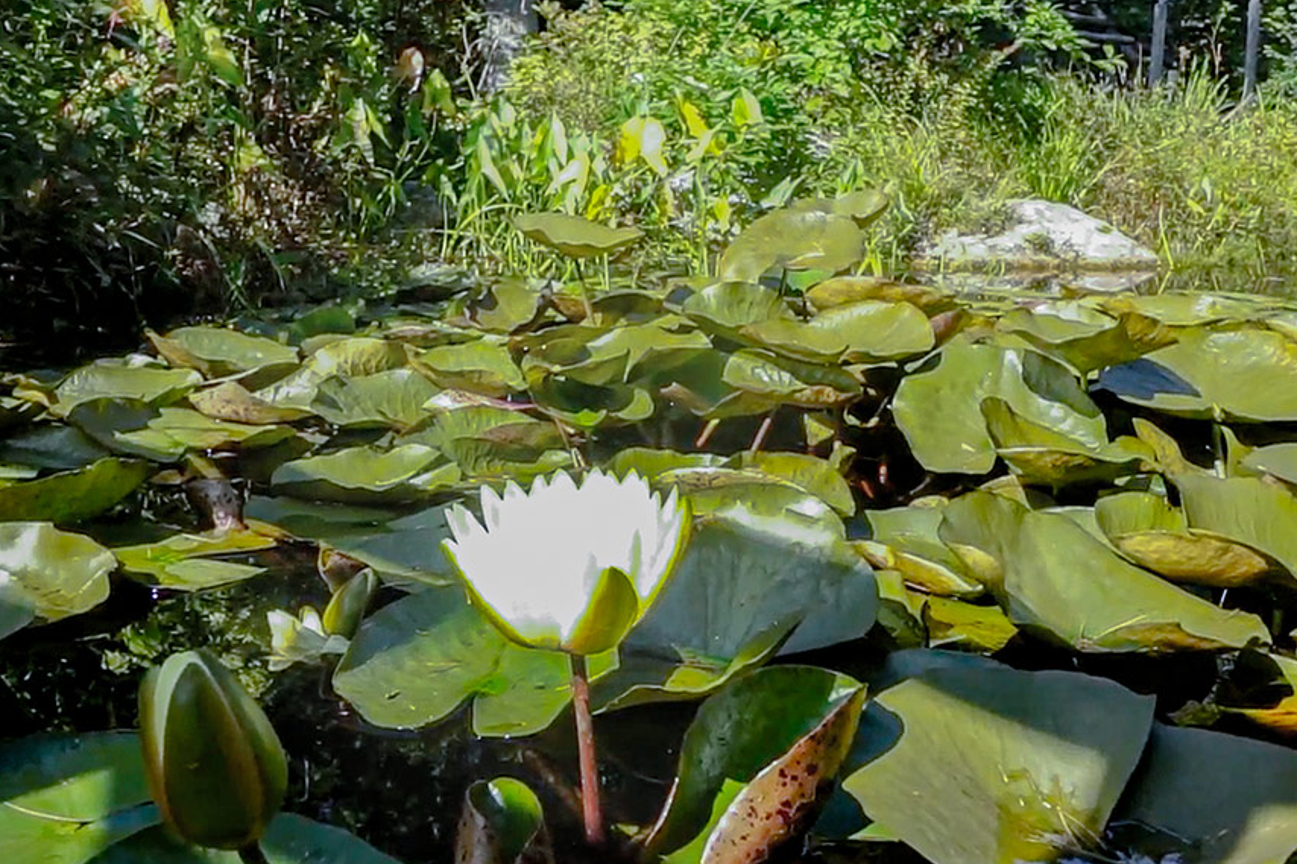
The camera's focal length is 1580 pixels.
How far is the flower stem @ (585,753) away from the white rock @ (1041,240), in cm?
325.5cm.
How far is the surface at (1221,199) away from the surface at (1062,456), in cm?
331.3cm.
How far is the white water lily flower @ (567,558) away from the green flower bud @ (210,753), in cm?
15.3cm.
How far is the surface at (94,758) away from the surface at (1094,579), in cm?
55.0cm.
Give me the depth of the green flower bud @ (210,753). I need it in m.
0.594m.
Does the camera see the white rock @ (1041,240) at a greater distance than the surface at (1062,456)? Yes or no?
Yes.
